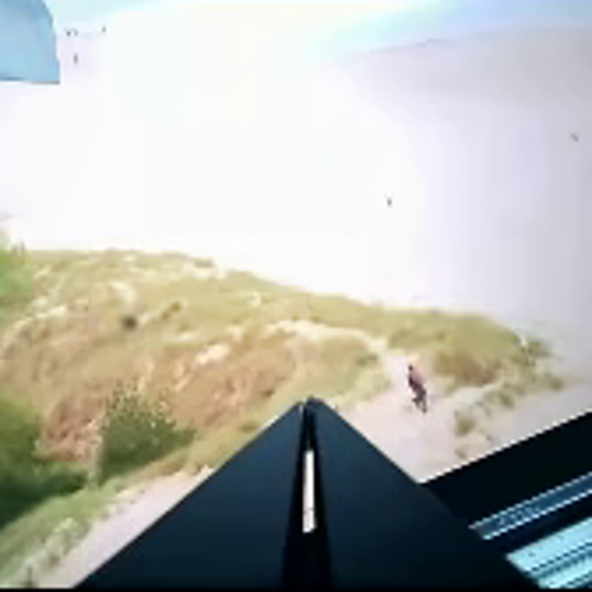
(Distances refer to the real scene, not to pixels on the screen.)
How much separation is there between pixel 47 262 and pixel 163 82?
12.7 centimetres

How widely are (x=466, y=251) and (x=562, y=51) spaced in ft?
0.475

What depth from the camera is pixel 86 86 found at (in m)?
0.498

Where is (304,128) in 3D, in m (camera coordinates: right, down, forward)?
(0.005, -0.101, 0.513)

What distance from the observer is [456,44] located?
53.2cm

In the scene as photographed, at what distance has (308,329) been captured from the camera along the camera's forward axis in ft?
1.646

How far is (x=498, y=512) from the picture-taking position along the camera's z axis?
516mm

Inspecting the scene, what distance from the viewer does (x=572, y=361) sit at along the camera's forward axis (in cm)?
52.9

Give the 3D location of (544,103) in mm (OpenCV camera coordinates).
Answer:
(156, -121, 536)

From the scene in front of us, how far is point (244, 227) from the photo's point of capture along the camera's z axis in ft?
1.648

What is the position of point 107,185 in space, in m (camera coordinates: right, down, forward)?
(-0.110, -0.065, 0.493)

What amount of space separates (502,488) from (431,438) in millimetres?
55

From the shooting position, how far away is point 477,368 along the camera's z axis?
51.9 cm

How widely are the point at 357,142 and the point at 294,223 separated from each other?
6.4cm

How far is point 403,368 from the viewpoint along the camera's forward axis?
510 mm

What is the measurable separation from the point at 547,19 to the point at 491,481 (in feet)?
0.962

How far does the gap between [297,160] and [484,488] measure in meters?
0.229

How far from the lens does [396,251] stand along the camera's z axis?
1.691ft
